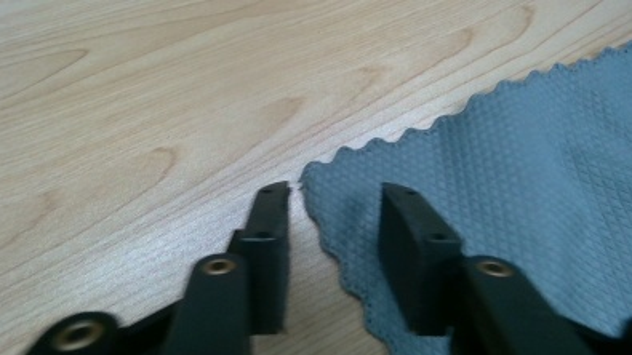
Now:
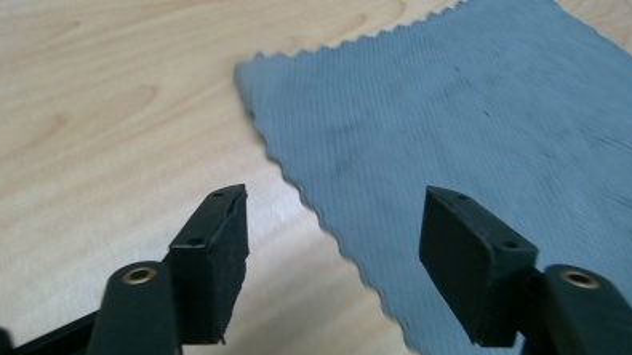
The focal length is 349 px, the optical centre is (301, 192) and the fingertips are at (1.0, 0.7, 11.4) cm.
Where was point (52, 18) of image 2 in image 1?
[55, 44]
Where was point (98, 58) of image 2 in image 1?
[106, 104]
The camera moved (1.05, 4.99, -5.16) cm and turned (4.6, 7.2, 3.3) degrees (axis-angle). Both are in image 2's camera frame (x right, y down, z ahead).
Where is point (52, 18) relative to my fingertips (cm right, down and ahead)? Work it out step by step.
Same point in image 1: (55, 44)
Lens distortion: small
Corrected for the turn = (55, 44) rotated by (-4.6, -7.2, -3.3) degrees = (-17, 79)
Shift in x = -17 - 52 = -69 px
Pixels from centre = -17 - 301 = -318 px
Depth = (focal length * move right - pixels from centre * move ahead) / shift = (349 * 1.05 - (-318) * (-5.16)) / (-69) = (366.45 - 1640.88) / (-69) = -1274.43 / (-69) = 18.5 cm
Right of the camera ~ -13.4 cm
Down from the camera ~ -9.4 cm
From the fingertips = (right, down, depth) - fingertips = (-13.4, -9.4, 18.5) - (1.0, 0.7, 11.4) = (-14.4, -10.1, 7.1) cm
Between the fingers? no
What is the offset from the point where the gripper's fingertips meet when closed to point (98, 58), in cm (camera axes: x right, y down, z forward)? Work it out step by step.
Same point in image 1: (106, 104)
Lens distortion: small
Corrected for the turn = (106, 104) rotated by (-4.6, -7.2, -3.3) degrees = (43, 141)
Shift in y = 141 - 58 = 83 px
Pixels from centre = 141 - 192 = -51 px
Depth = (focal length * move down - pixels from centre * move ahead) / shift = (349 * 4.99 - (-51) * (-5.16)) / 83 = (1741.51 - 263.16) / 83 = 1478.35 / 83 = 17.8 cm
Right of the camera ~ -10.5 cm
Down from the camera ~ -6.9 cm
From the fingertips = (right, down, depth) - fingertips = (-10.5, -6.9, 17.8) - (1.0, 0.7, 11.4) = (-11.5, -7.6, 6.4) cm
Between the fingers? no
